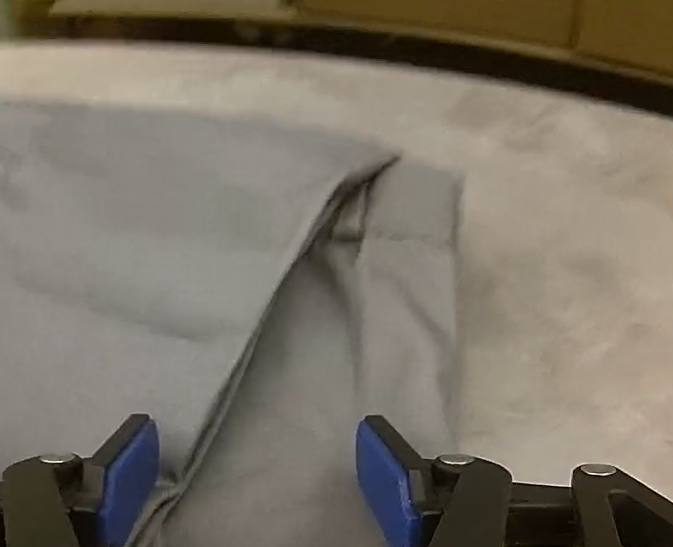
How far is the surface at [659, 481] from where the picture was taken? Around 7.8 in.
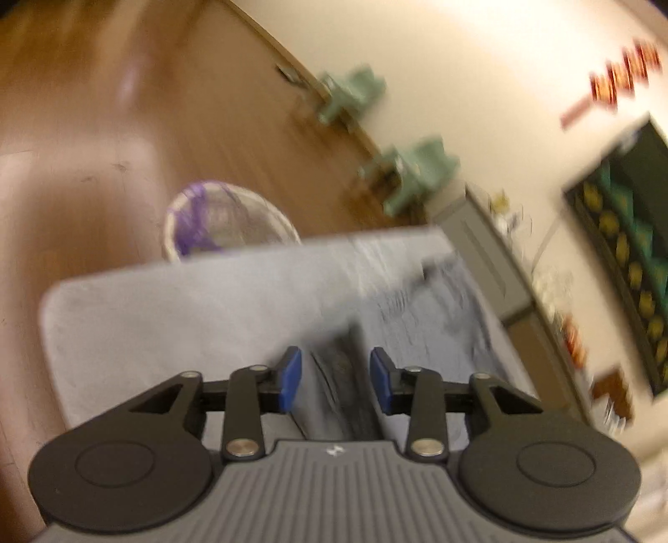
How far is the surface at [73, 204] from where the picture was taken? Around 22.0 in.
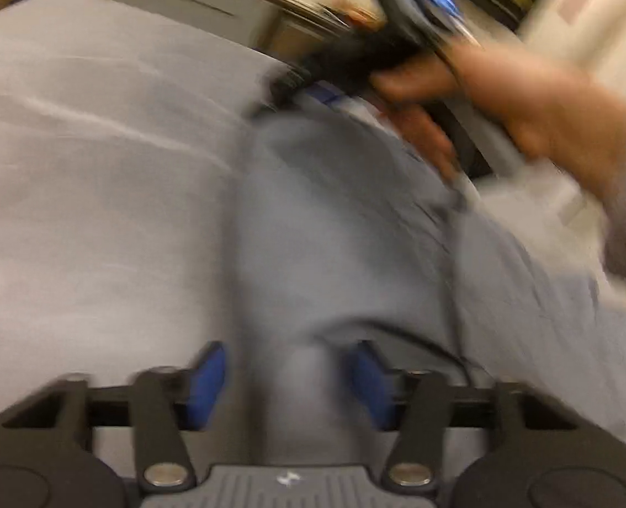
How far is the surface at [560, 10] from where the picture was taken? Around 58.3 in.
